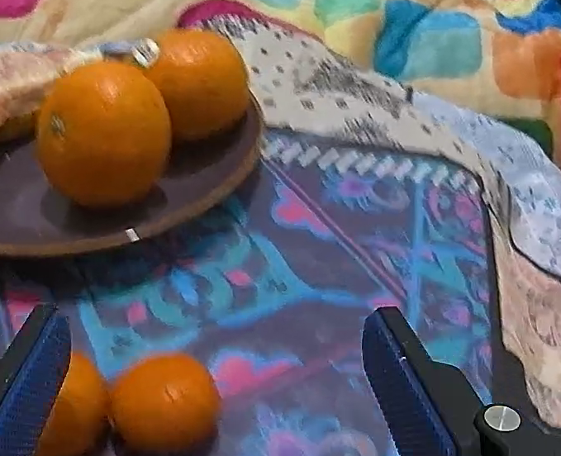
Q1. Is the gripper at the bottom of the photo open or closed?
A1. Open

Q2. What's the z-distance of the surface at x=468, y=349 from the camera, in centimeters? Roughly is fine.
A2. 18

Q3. The surface at x=474, y=287: less than 9 cm from camera? True or false?
A3. False.

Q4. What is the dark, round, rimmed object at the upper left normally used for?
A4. Holding or serving food

Q5. What depth does the camera see the plate @ x=30, y=220 at, in centimeters? Roughly is fine.
A5. 21

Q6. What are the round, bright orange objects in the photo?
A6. Oranges or similar citrus fruit

Q7. Which one is closer up, the surface at x=462, y=306 or the surface at x=299, y=30?
A7. surface at x=462, y=306

